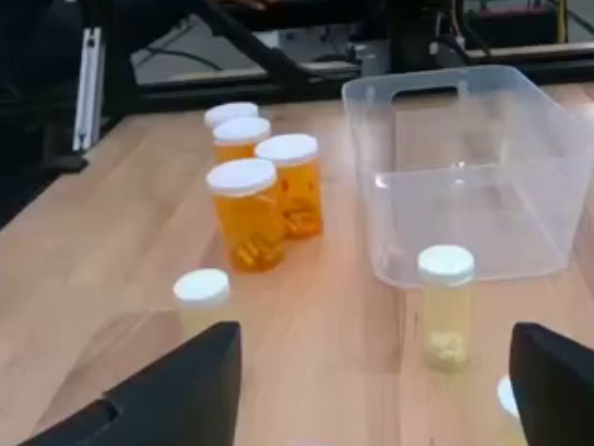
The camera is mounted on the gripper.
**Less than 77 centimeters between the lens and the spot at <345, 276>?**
Yes.

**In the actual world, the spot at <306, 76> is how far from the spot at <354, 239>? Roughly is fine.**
35 centimeters.

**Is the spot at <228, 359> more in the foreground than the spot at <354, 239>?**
Yes.

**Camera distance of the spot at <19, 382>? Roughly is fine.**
32 centimeters.

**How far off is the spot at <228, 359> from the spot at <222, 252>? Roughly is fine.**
33 centimeters.

